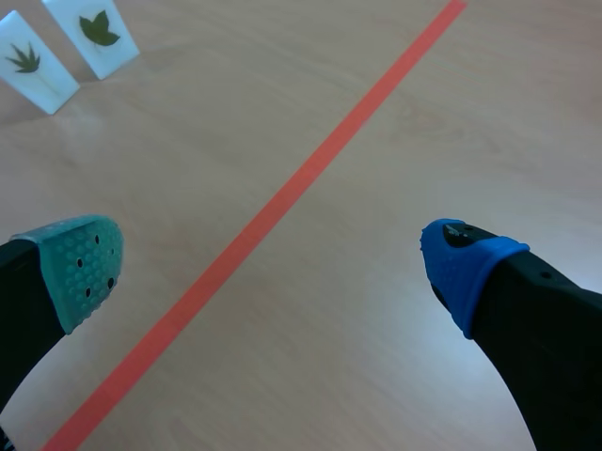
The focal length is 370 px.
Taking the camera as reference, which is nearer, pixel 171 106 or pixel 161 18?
pixel 171 106

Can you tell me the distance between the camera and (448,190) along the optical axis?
1.039 feet

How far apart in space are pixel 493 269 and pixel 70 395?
1.006 feet

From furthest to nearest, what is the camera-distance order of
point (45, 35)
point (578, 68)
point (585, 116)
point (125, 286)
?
1. point (45, 35)
2. point (578, 68)
3. point (585, 116)
4. point (125, 286)

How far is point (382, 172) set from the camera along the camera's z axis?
1.095 feet

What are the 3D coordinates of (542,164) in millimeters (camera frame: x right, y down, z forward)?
(206, -51, 318)

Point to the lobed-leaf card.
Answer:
(97, 36)

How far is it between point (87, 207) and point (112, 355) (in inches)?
5.94

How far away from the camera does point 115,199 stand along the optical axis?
0.351 metres

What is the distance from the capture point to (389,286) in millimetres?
281

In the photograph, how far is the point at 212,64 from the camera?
43.7 centimetres

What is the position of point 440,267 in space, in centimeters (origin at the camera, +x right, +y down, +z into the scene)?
(3.7, 1.2, 10.1)

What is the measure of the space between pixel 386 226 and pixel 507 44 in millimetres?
268

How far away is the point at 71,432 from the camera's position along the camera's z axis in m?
0.254

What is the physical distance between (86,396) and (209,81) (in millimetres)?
334

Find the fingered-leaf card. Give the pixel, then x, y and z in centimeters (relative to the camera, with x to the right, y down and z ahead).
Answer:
[28,64], at (-28.6, -16.4, 37.3)

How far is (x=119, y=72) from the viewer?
1.467 feet

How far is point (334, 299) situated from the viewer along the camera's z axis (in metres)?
0.281

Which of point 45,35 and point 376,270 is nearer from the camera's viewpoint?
point 376,270
